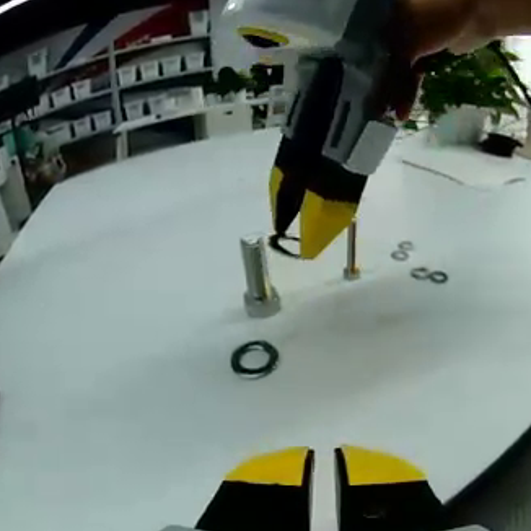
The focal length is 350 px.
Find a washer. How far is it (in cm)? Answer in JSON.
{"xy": [256, 346], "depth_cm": 26.2}
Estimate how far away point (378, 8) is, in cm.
12.2
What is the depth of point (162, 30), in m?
3.552
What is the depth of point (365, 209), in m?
0.472
